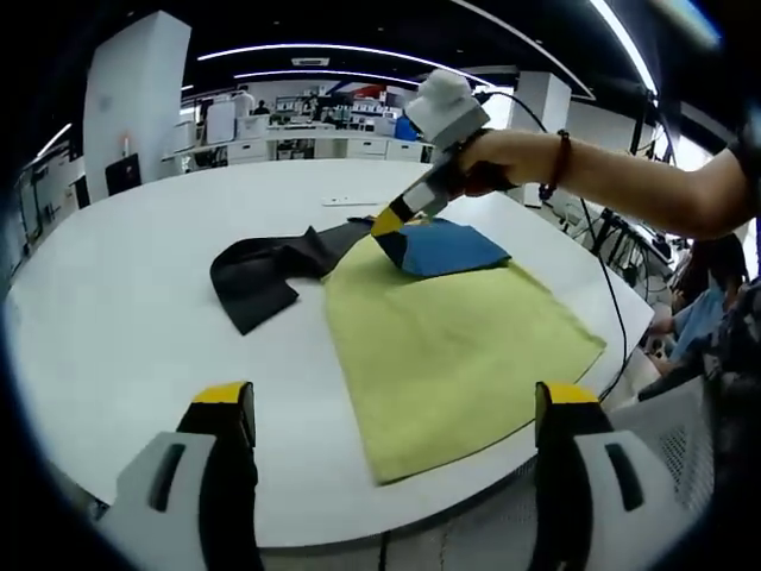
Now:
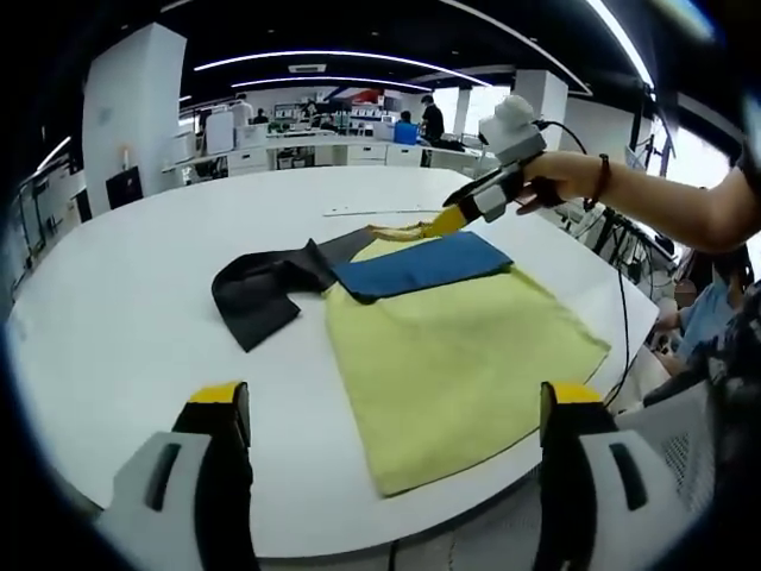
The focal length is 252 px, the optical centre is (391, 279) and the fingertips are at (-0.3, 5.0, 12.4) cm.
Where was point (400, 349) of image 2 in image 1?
[397, 337]
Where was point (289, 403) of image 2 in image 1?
[286, 387]
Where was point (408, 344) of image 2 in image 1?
[405, 332]
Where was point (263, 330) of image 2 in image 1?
[261, 313]
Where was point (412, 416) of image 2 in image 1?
[409, 403]
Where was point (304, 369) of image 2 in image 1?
[302, 353]
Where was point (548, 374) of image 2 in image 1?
[543, 367]
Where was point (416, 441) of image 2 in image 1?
[413, 429]
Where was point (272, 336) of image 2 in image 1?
[270, 320]
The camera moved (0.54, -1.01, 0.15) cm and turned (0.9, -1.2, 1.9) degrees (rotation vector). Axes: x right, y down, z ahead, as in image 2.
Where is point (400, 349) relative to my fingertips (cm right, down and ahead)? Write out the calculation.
Match in image 1: (397, 337)
Lens distortion: small
With the camera's turn undone = (397, 337) rotated by (-0.9, 1.2, -1.9) degrees = (404, 341)
Disparity in y = 341 - 349 = -8 px, too small to triangulate
Estimated depth ≈ 26.9 cm
Right of the camera = (x - centre x) × depth / focal length = (400 - 391) × 26.9 / 252 = 1.0 cm
Down from the camera = (y - centre y) × depth / focal length = (349 - 279) × 26.9 / 252 = 7.5 cm
Offset = (right, down, depth) - fingertips = (1.0, 7.5, 26.9) - (-0.3, 5.0, 12.4) = (1.3, 2.5, 14.5) cm
If I closed now, would that point be between the fingertips? no
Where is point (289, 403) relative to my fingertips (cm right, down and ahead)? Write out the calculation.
Match in image 1: (286, 387)
Lens distortion: too large to triangulate
Estimated depth ≈ 20.2 cm
Right of the camera ≈ -9.6 cm
Down from the camera ≈ 11.7 cm
Offset = (right, down, depth) - fingertips = (-9.6, 11.7, 20.2) - (-0.3, 5.0, 12.4) = (-9.3, 6.7, 7.8) cm
If I closed now, would that point be between the fingertips? no
